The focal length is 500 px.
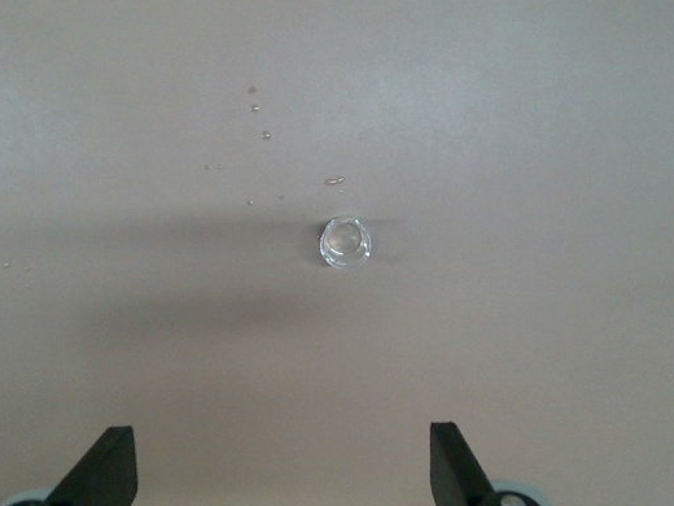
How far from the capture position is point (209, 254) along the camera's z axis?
562 millimetres

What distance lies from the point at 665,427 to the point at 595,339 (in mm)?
147

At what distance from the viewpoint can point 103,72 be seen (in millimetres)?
521

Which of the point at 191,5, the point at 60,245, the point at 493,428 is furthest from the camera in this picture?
the point at 493,428

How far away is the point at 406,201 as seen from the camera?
553 mm

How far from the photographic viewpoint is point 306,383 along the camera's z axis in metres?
0.594

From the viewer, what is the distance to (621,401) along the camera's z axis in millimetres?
604

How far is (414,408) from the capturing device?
0.602m

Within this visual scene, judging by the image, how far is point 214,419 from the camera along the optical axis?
602 mm

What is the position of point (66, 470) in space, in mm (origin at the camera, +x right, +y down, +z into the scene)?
(-339, 272, 613)

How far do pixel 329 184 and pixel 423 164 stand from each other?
0.338 feet

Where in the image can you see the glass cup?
(344,243)

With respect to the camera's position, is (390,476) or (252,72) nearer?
(252,72)

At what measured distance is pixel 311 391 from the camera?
1.956 ft

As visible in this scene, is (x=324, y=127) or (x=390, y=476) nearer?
(x=324, y=127)

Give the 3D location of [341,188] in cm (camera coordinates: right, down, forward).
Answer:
(0.4, -7.0, 54.9)

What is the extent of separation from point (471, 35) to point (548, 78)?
3.69 inches

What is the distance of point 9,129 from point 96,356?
273 millimetres
